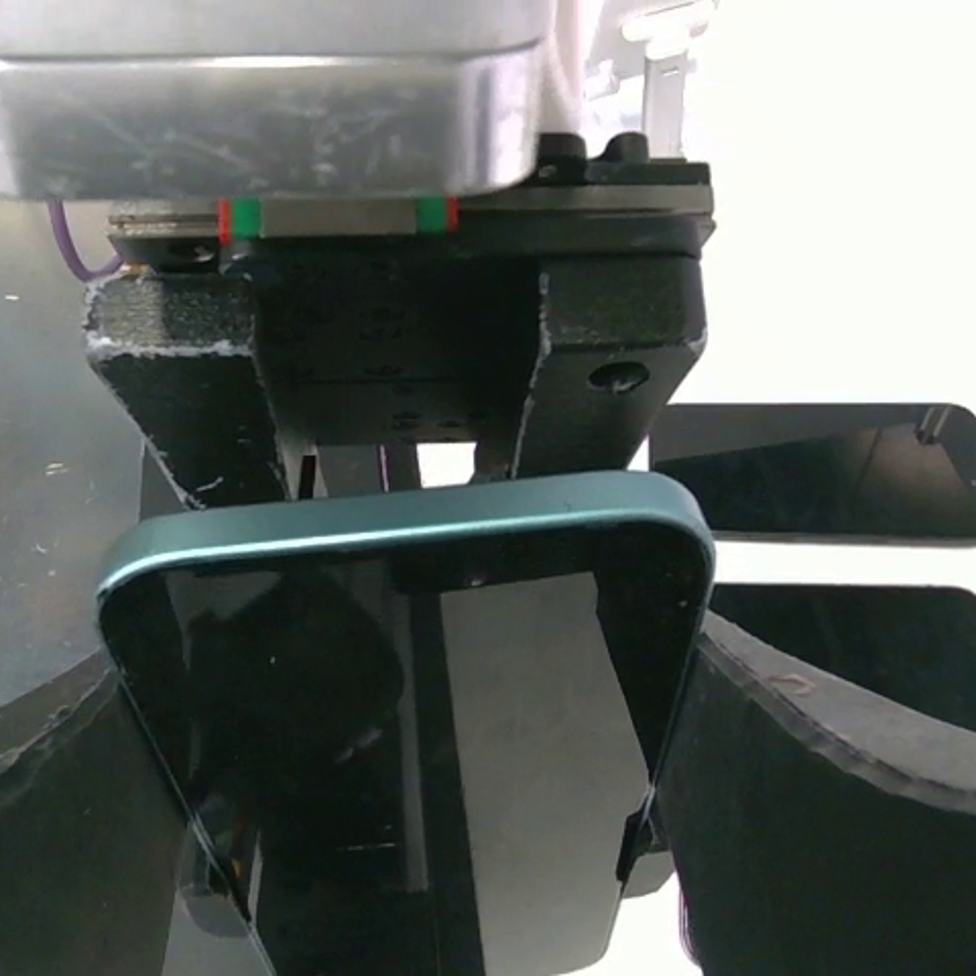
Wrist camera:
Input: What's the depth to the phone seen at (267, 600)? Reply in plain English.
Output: By my estimate, the phone seen at (267, 600) is 9.9 centimeters from the camera.
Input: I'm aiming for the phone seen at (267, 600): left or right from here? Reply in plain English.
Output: Relative to the gripper, the phone seen at (267, 600) is on the left.
